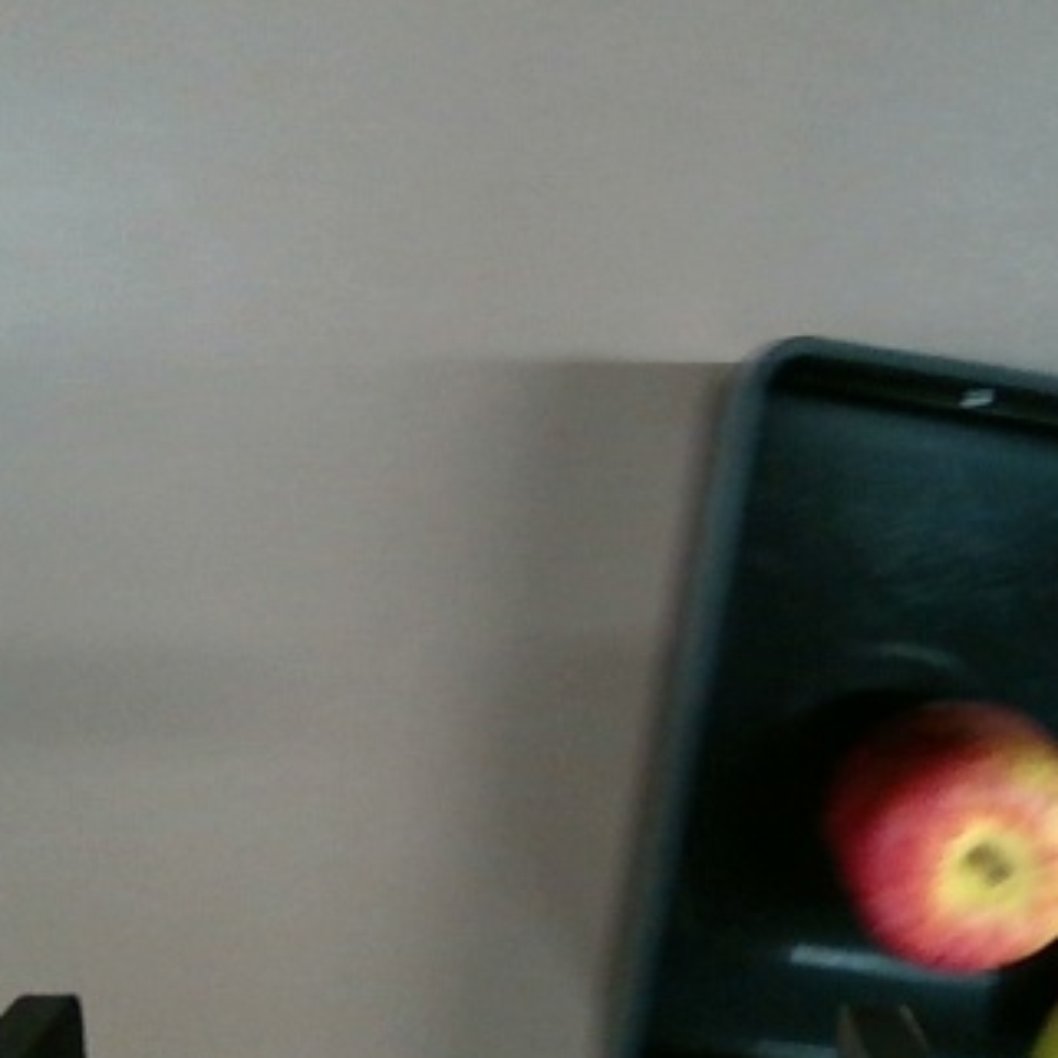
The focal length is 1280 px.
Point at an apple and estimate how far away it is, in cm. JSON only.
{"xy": [960, 812], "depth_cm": 33.8}
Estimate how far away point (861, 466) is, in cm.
38.3
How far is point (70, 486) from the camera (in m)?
0.383
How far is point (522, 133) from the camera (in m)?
0.363
